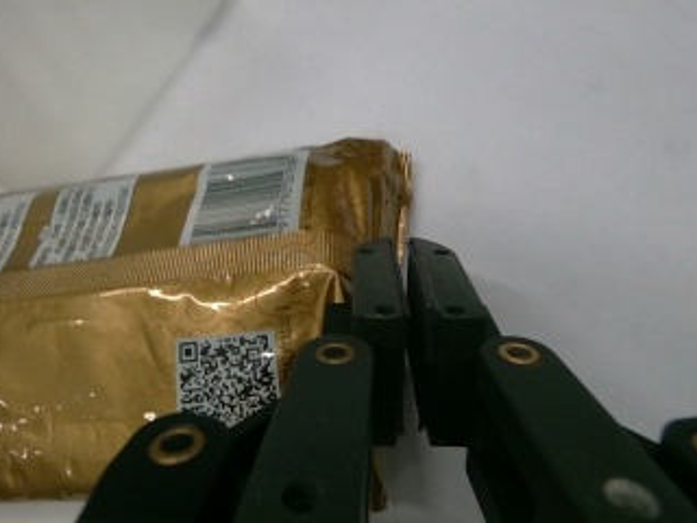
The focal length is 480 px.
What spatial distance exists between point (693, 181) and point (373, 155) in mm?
92

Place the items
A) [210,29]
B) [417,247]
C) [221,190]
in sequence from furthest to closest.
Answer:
[210,29] → [221,190] → [417,247]

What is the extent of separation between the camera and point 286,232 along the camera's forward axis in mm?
114

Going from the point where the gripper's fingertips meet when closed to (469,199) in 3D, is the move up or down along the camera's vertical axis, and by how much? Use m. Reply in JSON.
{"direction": "up", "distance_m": 0.025}

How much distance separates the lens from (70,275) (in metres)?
0.116

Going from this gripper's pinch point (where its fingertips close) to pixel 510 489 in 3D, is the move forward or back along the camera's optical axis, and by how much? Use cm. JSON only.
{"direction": "back", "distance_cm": 4.7}

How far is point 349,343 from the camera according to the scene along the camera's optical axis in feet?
0.245

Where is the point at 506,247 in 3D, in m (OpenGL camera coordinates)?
(0.044, 0.004, -0.131)

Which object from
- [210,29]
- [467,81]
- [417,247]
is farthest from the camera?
[210,29]

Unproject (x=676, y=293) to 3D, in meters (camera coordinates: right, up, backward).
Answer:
(0.082, -0.008, -0.116)

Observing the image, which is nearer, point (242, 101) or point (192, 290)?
point (192, 290)

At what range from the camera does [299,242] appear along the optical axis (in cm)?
10.7

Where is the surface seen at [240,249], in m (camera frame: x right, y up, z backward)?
(-0.026, 0.003, -0.113)

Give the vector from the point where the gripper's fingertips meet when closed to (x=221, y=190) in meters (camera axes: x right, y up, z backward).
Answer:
(-0.044, 0.025, -0.012)

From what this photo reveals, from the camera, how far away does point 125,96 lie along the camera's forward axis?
0.552ft

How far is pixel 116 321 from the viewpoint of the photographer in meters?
0.111

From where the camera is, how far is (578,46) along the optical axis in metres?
0.161

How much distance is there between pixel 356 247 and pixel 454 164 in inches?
2.51

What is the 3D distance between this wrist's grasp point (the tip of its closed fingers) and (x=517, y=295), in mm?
35

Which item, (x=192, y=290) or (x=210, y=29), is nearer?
(x=192, y=290)

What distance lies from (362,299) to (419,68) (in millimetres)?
118

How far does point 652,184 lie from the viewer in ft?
0.431

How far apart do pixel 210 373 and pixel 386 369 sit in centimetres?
4.4

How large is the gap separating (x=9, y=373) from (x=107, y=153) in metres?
0.086

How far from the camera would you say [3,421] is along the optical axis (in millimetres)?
111

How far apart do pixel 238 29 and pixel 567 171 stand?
144mm

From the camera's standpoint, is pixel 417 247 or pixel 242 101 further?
pixel 242 101
